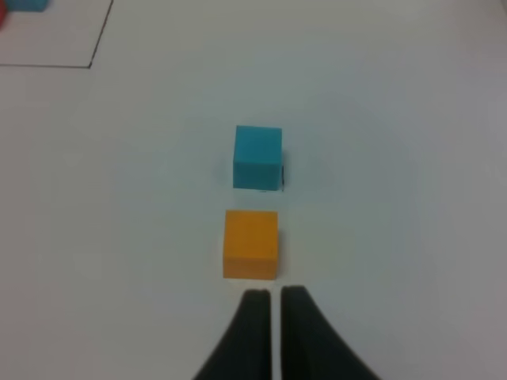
<question>distance from fingertips to the orange cube at x=251, y=243? (in mm)</question>
<answer>237 millimeters.</answer>
<question>Along the tool's pointing axis, how far past the tip is the blue cube at x=257, y=157? (in mm)</question>
<answer>285 millimeters.</answer>
